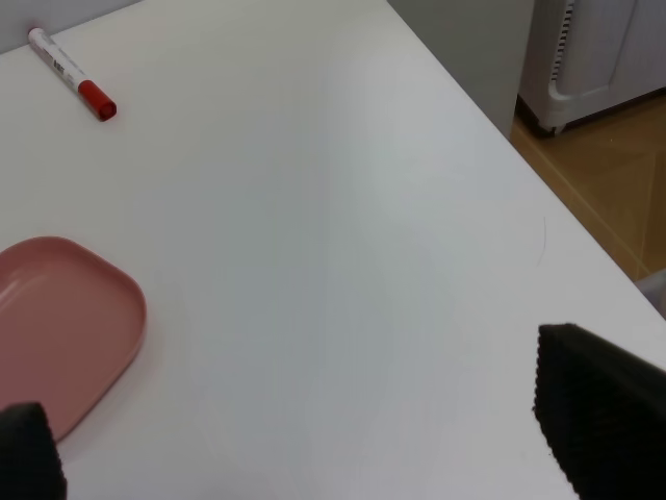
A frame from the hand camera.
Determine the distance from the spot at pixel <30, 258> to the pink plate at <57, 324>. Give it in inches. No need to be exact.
The distance is about 2 inches.
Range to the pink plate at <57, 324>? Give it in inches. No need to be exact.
About 16 inches.
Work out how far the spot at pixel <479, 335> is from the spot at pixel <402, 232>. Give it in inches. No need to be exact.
Approximately 4 inches.
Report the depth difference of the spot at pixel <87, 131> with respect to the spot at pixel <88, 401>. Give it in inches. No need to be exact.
Approximately 5 inches.
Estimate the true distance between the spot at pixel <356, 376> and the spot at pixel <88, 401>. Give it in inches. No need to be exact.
Around 6 inches, point to point.
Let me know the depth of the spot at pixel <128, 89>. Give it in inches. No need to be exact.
Depth: 21 inches.
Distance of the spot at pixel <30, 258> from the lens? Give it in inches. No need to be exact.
17 inches.
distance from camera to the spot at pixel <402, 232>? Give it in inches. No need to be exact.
17 inches or so.
